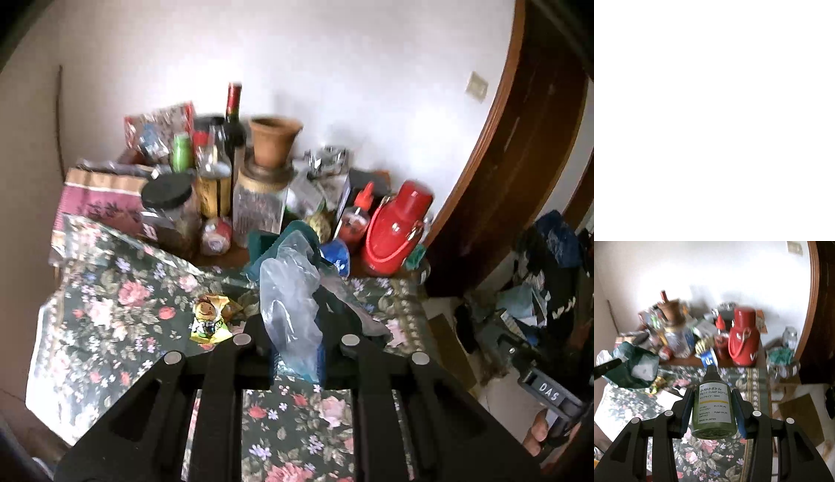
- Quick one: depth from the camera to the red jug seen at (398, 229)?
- about 381 mm
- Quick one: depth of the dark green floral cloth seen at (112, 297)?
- about 291 mm
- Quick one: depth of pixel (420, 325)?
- about 379 mm
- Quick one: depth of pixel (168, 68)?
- about 406 mm
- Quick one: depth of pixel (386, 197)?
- about 408 mm
